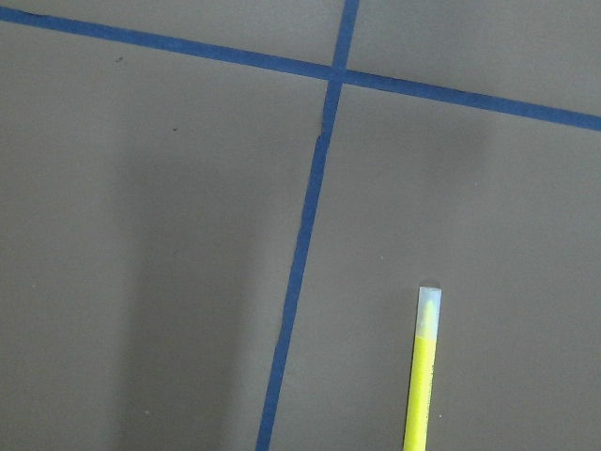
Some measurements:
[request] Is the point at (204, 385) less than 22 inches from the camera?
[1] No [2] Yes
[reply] [2]
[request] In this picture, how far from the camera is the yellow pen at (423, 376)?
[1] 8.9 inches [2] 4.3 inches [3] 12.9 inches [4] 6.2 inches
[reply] [3]
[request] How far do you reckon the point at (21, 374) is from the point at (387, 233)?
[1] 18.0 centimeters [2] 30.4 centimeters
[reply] [2]
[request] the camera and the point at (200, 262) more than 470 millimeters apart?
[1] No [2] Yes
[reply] [1]
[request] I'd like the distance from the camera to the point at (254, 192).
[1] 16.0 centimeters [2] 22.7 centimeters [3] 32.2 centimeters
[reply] [3]
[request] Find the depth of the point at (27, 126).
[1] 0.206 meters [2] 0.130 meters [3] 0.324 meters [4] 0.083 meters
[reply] [3]
